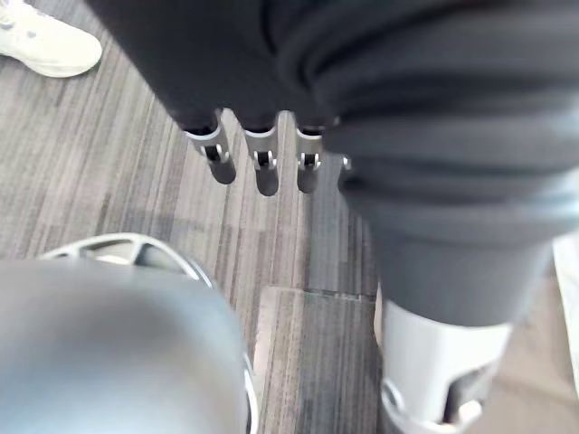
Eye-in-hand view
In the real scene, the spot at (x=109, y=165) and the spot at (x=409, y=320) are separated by 25.9 in, point to point.
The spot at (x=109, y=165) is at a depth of 22.0 in.
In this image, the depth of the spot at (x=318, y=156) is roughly 5.9 in.
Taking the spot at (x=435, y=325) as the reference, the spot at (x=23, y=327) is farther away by 2.8 in.
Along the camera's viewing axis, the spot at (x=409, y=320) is 2.5 in out.
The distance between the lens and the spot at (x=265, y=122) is 4.7 in.
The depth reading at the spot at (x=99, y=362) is 5.3 in.
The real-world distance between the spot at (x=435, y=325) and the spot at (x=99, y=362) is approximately 6.1 in.
